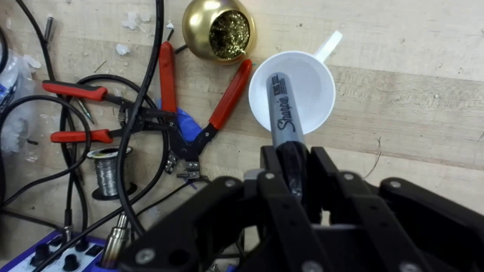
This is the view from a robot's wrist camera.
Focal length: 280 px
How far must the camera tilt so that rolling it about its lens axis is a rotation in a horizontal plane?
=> 18°
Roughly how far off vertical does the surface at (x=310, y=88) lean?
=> 76°
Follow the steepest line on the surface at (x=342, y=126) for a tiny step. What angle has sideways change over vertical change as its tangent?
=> 90°
